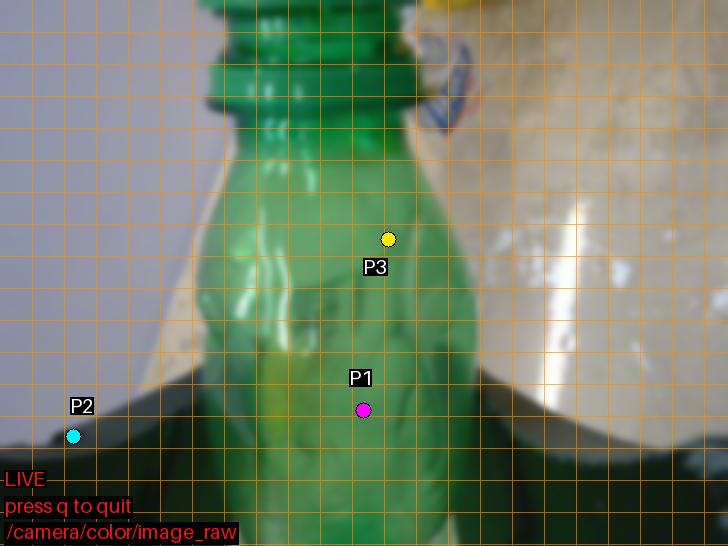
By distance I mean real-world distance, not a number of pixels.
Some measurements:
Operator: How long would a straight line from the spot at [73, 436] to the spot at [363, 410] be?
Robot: around 1.9 in
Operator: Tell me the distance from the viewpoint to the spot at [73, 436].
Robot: around 2.8 in
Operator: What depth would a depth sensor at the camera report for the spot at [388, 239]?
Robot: around 2.9 in
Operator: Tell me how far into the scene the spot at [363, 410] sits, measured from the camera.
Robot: around 2.8 in
